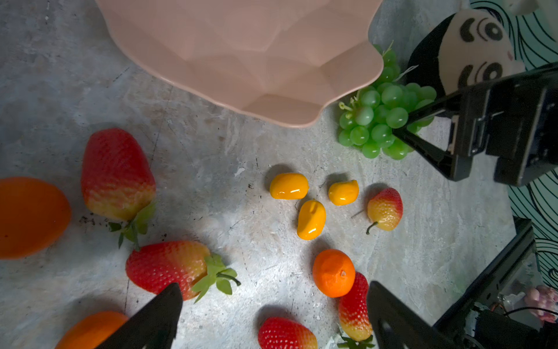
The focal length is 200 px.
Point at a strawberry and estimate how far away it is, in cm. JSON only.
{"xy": [282, 333], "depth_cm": 17.3}
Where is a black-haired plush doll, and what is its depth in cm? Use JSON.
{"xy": [463, 55], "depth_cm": 23.1}
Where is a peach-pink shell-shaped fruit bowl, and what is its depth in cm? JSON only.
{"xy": [272, 58], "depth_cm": 19.3}
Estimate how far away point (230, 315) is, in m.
0.176
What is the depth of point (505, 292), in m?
0.361
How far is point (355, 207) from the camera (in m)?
0.238
